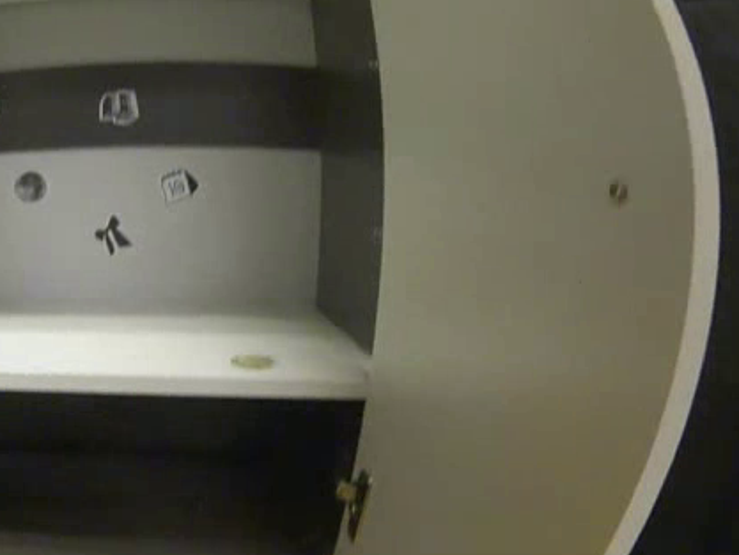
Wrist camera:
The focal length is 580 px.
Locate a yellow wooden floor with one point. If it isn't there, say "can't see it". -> can't see it
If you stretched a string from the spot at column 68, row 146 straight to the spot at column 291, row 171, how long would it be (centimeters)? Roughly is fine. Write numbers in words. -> Twenty-seven centimetres.
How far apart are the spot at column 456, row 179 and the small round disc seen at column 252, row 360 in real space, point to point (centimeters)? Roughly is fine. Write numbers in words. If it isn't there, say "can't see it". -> Twenty-three centimetres.
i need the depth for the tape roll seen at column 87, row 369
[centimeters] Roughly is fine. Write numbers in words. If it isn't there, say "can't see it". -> can't see it
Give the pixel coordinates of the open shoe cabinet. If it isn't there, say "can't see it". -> column 91, row 355
